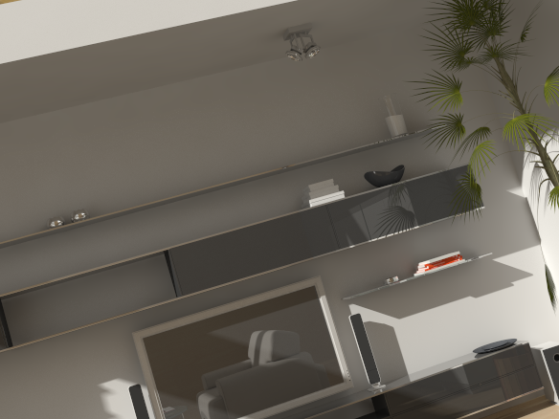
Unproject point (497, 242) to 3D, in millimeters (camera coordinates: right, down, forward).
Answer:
(1489, 225, 5796)

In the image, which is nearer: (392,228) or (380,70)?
(392,228)

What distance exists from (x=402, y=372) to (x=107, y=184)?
7.36ft

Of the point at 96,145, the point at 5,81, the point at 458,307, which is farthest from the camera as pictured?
the point at 458,307

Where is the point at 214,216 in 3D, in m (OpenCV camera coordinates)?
(-0.41, 0.05, 5.42)

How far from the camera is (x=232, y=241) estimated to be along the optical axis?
5113mm

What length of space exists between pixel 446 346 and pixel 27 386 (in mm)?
2655

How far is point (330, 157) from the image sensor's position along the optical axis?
216 inches

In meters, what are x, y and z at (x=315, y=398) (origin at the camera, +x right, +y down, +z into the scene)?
(0.22, 1.17, 5.29)

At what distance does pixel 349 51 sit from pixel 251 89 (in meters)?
0.75

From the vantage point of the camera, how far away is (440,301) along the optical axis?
5651 mm

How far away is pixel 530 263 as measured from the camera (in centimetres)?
582

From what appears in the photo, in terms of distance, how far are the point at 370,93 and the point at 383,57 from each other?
0.91ft

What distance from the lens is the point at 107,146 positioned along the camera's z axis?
5342 millimetres

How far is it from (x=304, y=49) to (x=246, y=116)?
2.28 ft

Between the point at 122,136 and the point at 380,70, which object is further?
the point at 380,70

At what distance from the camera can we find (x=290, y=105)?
5633mm

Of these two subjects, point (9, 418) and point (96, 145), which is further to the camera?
point (96, 145)

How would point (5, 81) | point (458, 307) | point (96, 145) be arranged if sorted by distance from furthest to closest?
1. point (458, 307)
2. point (96, 145)
3. point (5, 81)

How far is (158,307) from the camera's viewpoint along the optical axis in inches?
207

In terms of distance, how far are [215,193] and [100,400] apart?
1.44 metres

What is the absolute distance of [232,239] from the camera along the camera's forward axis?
16.8 ft

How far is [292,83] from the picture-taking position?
18.6 feet
